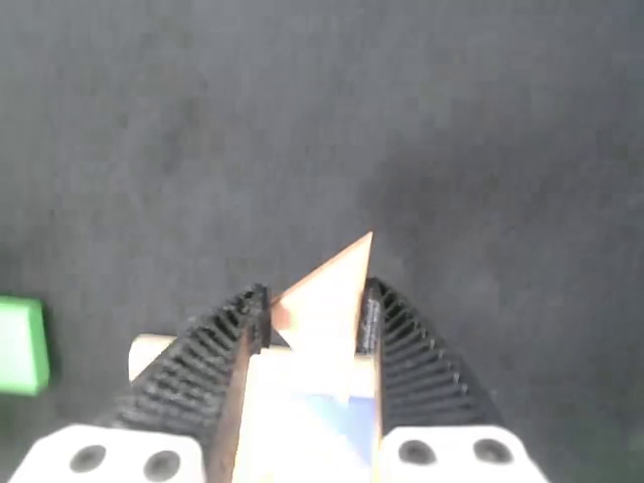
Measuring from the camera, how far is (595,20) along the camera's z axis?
145 millimetres

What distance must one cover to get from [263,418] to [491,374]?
0.092m

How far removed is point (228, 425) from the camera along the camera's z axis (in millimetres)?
88

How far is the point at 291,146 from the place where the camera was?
162 mm

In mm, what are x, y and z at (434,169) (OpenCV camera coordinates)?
(41, -23, 161)

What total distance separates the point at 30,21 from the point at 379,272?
0.499 ft

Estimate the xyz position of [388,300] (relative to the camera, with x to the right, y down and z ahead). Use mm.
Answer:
(19, 17, 120)

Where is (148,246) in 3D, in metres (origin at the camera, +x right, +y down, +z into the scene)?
(-0.065, 0.004, 0.176)

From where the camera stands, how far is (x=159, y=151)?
0.167 meters

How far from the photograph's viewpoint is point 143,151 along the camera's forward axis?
0.548 feet

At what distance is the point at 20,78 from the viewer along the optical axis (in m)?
0.164

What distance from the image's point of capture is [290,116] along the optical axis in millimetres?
160

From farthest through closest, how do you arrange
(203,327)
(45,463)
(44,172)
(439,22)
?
(44,172) → (439,22) → (203,327) → (45,463)

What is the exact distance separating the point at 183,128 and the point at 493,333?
0.453ft

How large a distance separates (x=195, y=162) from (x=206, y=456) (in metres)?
0.115

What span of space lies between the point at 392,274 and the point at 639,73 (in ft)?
0.342

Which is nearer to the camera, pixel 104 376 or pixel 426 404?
pixel 426 404

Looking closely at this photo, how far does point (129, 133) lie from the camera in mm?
166

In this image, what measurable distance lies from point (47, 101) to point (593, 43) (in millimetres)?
187

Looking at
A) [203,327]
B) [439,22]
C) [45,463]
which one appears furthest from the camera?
[439,22]

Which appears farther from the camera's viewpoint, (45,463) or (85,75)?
(85,75)

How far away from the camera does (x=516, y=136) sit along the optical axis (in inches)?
6.13

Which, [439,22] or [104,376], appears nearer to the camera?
[439,22]
